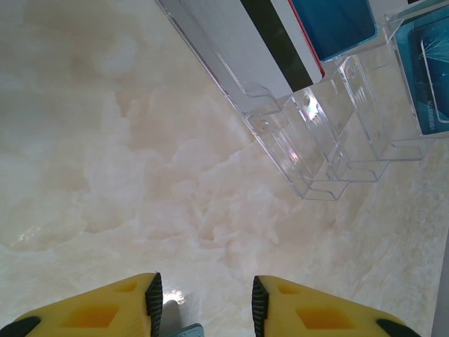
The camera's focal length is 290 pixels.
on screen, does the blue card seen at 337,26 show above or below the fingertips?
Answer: above
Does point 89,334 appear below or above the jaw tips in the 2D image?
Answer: below
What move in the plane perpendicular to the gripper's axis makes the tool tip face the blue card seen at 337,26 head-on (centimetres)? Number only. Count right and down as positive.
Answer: (+6.8, -7.8)
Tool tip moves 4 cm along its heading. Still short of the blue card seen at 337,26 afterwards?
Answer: yes
